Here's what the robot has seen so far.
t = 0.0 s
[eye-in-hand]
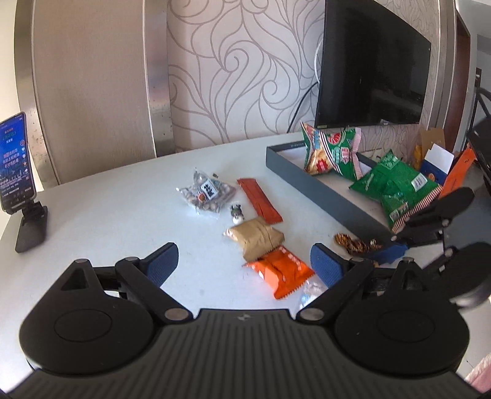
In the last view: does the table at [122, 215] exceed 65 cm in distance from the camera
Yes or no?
no
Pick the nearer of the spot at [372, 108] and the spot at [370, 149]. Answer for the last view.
the spot at [372, 108]
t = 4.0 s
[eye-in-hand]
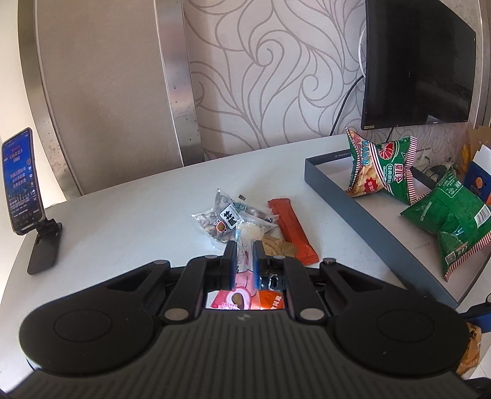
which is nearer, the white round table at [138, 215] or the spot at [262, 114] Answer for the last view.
the white round table at [138, 215]
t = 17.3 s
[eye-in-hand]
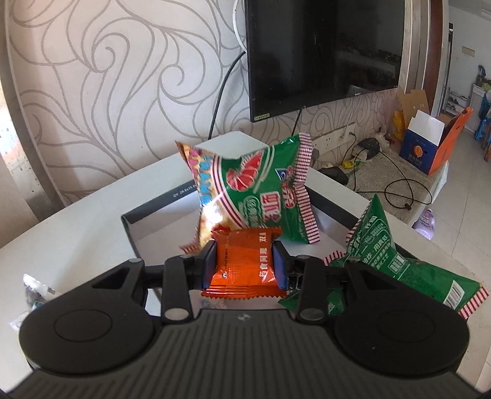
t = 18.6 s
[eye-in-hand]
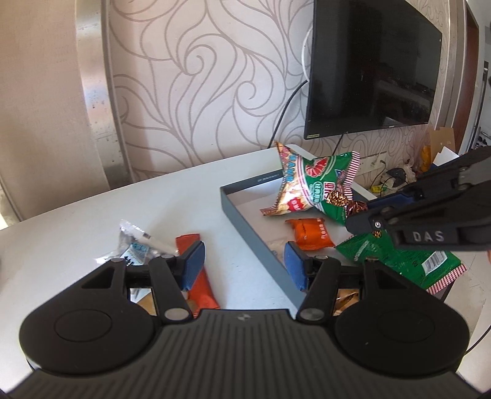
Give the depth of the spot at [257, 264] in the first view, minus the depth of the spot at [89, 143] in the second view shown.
-19.3 cm
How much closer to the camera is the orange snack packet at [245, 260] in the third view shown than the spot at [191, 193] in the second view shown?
23.2 cm
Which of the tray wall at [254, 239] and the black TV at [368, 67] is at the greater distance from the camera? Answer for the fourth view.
the black TV
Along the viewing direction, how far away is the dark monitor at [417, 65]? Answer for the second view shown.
approximately 49.7 cm
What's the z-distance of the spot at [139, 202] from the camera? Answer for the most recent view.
approximately 35.4 cm
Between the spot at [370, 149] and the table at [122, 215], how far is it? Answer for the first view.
approximately 114.9 cm
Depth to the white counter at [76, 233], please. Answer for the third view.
approximately 24.3 cm
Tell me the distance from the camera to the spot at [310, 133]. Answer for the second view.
approximately 63.5 cm
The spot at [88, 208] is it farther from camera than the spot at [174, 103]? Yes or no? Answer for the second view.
no
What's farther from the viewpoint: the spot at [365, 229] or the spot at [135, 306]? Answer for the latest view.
the spot at [365, 229]
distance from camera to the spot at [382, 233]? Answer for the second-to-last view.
approximately 12.1 cm
